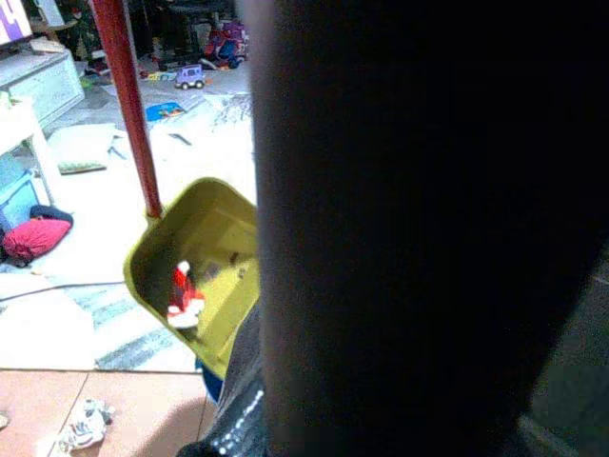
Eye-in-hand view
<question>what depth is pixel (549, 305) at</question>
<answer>5.6 cm</answer>
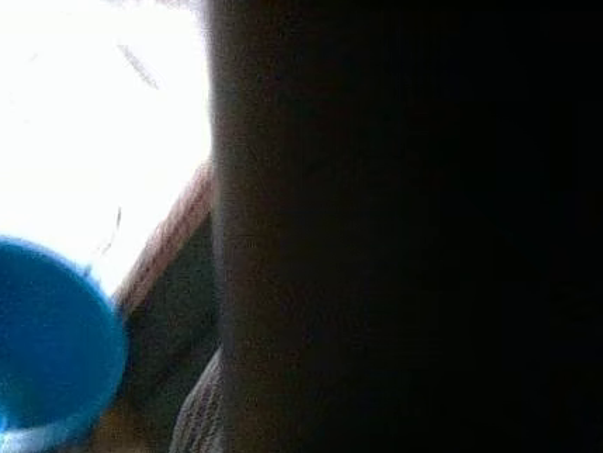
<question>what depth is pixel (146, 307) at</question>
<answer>73.7 cm</answer>
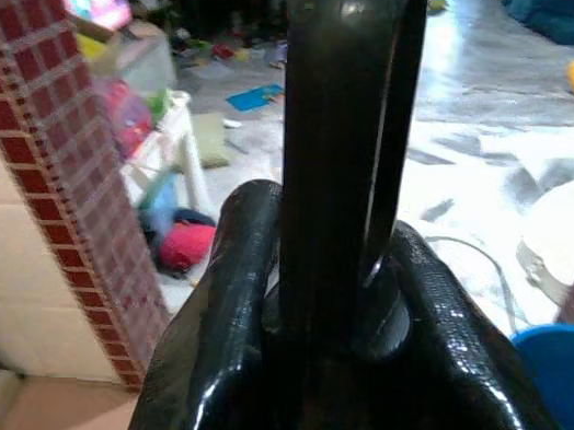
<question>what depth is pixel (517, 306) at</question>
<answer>106.9 cm</answer>
